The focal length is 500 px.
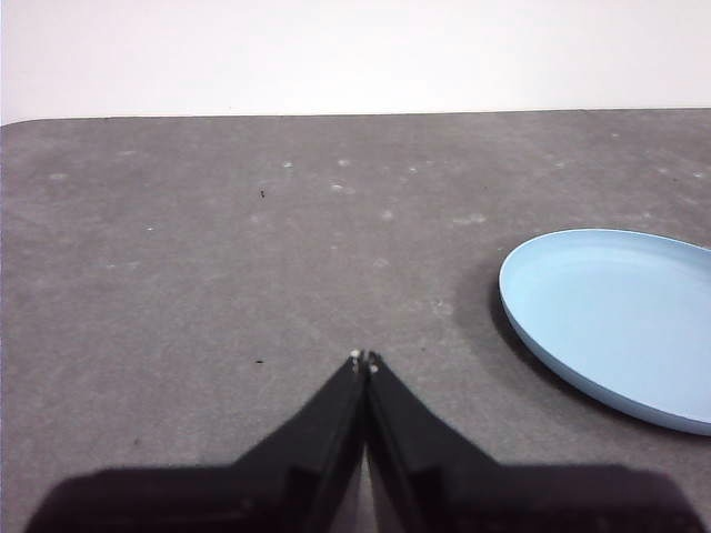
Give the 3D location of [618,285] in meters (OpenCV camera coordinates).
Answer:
(0.189, 0.014, 0.378)

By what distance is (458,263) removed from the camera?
16.09 inches

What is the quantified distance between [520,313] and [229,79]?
1.833 ft

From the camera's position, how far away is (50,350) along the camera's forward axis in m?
0.31

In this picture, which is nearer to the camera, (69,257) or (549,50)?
(69,257)

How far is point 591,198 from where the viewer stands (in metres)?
0.53

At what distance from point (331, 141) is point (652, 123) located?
1.618 feet

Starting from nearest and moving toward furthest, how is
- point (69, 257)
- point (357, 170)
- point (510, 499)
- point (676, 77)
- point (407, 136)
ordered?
point (510, 499)
point (69, 257)
point (357, 170)
point (407, 136)
point (676, 77)

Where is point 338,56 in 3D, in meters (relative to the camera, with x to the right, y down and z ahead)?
(-0.037, -0.301, 0.720)

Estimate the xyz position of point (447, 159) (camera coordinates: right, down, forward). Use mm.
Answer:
(101, -131, 613)

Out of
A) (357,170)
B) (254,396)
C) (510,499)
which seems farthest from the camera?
(357,170)

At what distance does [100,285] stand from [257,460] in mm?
333

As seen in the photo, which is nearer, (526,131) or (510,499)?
(510,499)

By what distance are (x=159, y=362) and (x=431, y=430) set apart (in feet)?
0.83

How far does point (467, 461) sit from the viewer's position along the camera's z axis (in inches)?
3.11

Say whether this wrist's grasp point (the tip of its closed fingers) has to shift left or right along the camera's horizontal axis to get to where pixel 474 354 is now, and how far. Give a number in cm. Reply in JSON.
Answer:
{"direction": "right", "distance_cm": 7.0}

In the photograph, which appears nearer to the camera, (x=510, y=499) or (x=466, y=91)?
(x=510, y=499)

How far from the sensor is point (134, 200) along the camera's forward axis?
0.49 m

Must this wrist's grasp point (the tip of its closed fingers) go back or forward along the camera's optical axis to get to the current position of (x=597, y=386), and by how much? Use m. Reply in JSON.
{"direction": "forward", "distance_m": 0.134}

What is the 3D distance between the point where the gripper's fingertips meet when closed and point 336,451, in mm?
49

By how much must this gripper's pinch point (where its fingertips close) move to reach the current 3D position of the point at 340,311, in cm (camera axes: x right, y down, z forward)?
(-1.6, 0.4, 21.6)

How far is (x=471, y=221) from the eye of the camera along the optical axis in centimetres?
47.5

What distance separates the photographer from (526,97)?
0.80m

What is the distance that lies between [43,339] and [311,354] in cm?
16.7

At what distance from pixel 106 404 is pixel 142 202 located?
259 mm

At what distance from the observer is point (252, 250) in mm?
415

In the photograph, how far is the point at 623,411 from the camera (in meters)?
0.27
